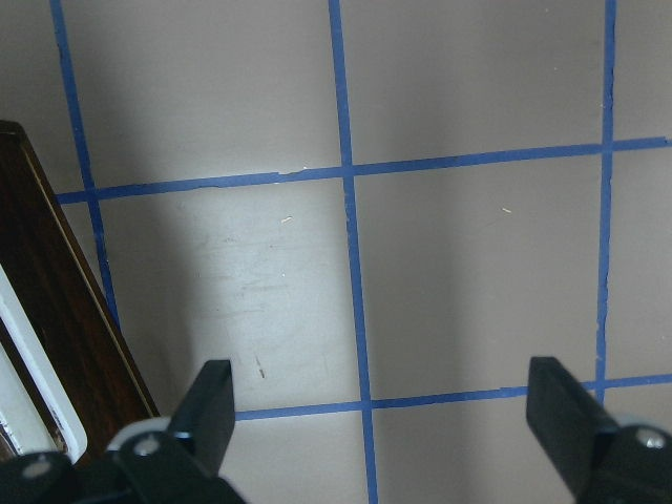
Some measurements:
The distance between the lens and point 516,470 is 52 centimetres.
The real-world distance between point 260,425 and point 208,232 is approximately 20 centimetres.
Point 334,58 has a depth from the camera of 43 centimetres.
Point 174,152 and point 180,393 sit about 24 centimetres from each other.
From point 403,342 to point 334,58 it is 27 centimetres.
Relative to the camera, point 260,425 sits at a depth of 50 centimetres.
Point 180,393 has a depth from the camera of 49 centimetres.
